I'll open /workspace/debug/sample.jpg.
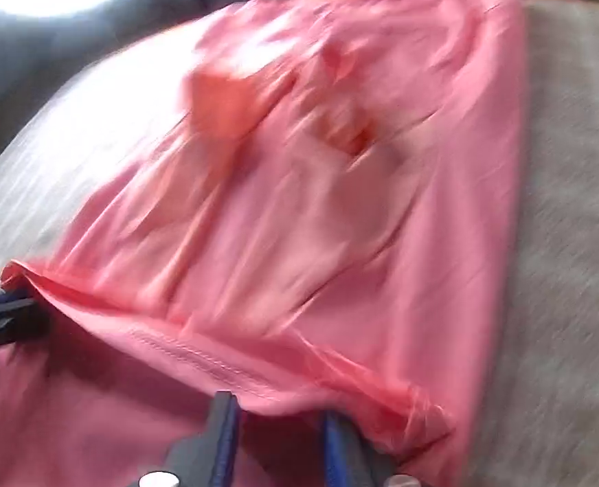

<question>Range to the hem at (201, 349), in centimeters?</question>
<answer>13.1 cm</answer>
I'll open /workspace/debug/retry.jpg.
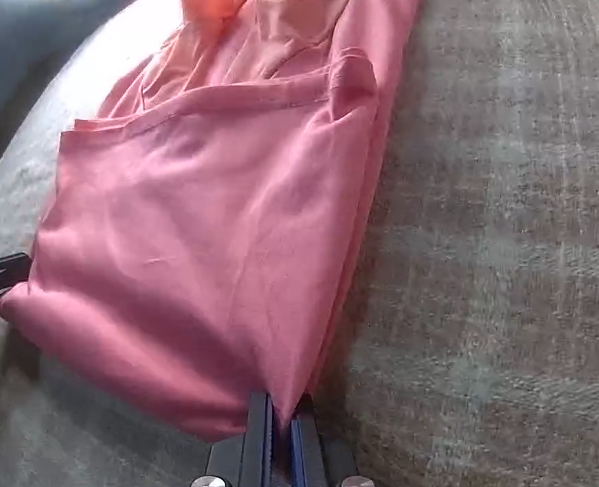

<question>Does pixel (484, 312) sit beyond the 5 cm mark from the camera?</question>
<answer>yes</answer>
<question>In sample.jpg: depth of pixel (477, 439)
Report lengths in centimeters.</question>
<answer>10.4 cm</answer>
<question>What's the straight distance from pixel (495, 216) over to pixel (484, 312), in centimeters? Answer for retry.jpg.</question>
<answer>3.3 cm</answer>
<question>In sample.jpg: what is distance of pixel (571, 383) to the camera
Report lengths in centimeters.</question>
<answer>10.3 cm</answer>
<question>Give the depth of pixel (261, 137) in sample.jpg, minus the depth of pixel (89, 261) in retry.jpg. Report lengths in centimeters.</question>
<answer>3.3 cm</answer>
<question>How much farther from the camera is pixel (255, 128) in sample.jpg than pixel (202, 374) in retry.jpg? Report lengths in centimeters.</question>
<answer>8.7 cm</answer>
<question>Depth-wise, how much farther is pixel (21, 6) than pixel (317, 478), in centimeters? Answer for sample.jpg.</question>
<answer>25.3 cm</answer>
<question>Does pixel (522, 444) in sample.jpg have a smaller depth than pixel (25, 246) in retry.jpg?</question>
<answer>yes</answer>
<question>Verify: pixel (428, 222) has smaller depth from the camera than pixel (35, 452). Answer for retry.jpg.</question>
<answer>yes</answer>
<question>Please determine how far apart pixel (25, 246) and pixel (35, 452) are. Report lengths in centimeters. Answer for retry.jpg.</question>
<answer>18.5 cm</answer>
